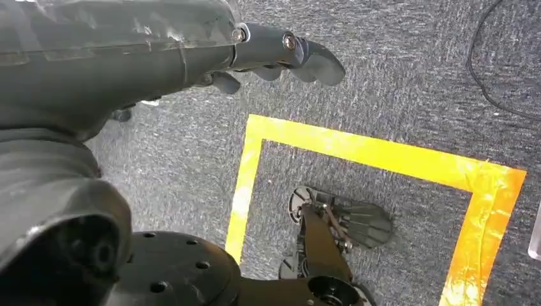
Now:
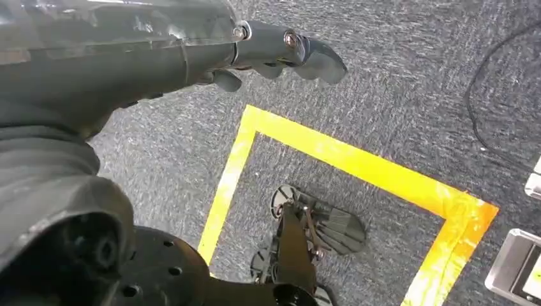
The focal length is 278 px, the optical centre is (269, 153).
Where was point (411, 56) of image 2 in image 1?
[405, 36]
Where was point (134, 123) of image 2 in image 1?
[142, 153]
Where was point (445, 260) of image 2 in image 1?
[480, 235]
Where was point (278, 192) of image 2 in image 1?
[294, 195]
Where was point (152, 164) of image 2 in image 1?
[164, 191]
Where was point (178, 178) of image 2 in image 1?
[192, 199]
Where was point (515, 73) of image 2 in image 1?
[513, 32]
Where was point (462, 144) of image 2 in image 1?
[474, 113]
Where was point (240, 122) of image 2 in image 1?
[245, 133]
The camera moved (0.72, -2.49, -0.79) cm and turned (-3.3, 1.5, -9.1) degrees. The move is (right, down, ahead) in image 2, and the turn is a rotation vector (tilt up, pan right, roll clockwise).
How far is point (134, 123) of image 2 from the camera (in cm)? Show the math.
Match in image 1: (142, 153)
Lens distortion: small
Corrected for the turn = (142, 153) rotated by (3.3, -1.5, 9.1) degrees = (136, 116)
Shift in y = 116 - 123 = -7 px, too small to triangulate
Depth: about 103.0 cm
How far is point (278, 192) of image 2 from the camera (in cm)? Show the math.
Match in image 1: (294, 195)
Lens distortion: small
Corrected for the turn = (294, 195) rotated by (3.3, -1.5, 9.1) degrees = (281, 182)
Shift in y = 182 - 192 = -10 px
Pixels from centre = 182 - 153 = 29 px
Depth = (focal length * move down - pixels from centre * move ahead) / shift = (278 * (-2.49) - 29 * (-0.79)) / (-10) = (-692.22 - (-22.91)) / (-10) = -669.31 / (-10) = 66.9 cm
